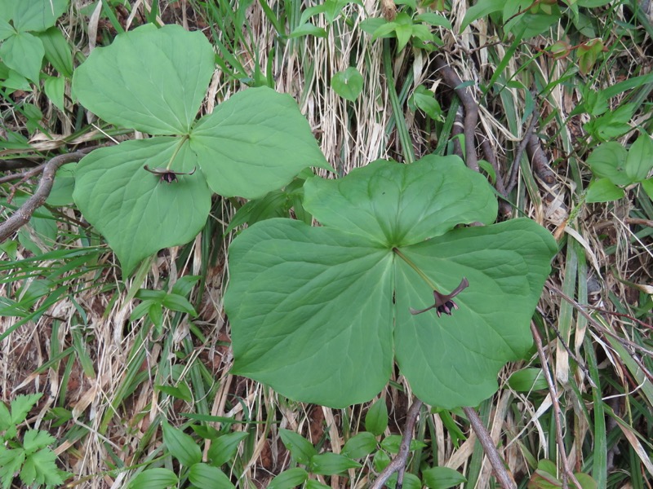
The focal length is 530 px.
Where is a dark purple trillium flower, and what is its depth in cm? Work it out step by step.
Location: (444, 301)
Opposite edges: (412, 314), (468, 285)
Size in pixels = sqrt((468 - 412)^2 + (314 - 285)^2) = 63 px
Physical size: about 4.5 cm
Depth = focal length * physical size / size in pixels = 530 * 4.5 / 63 = 37.9 cm
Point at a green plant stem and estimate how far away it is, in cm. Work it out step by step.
Location: (396, 104)
Opposite edges: (383, 41), (409, 161)
Size in pixels = sqrt((409 - 383)^2 + (161 - 41)^2) = 123 px
Physical size: about 13.7 cm
Depth = focal length * physical size / size in pixels = 530 * 13.7 / 123 = 59.0 cm
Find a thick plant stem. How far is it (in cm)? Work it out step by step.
Location: (415, 268)
Opposite edges: (393, 248), (435, 288)
Size in pixels = sqrt((435 - 393)^2 + (288 - 248)^2) = 58 px
Physical size: about 4.9 cm
Depth = focal length * physical size / size in pixels = 530 * 4.9 / 58 = 44.8 cm
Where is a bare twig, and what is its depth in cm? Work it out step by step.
Location: (468, 109)
Opposite edges: (440, 56), (477, 170)
Size in pixels = sqrt((477 - 440)^2 + (170 - 56)^2) = 120 px
Physical size: about 13.4 cm
Depth = focal length * physical size / size in pixels = 530 * 13.4 / 120 = 59.2 cm
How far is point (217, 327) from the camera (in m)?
0.597
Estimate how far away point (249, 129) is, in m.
0.472
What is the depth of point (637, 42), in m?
0.619
